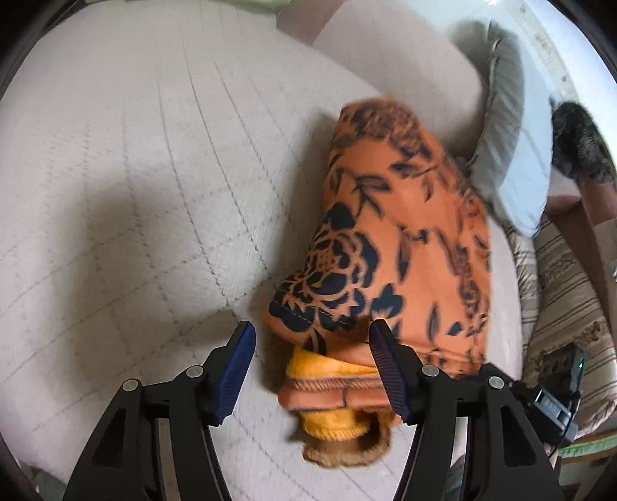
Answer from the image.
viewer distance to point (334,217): 13 centimeters
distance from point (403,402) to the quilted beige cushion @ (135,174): 18 centimeters
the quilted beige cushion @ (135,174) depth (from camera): 11 centimeters
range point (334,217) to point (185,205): 9 centimeters
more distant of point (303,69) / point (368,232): Point (303,69)
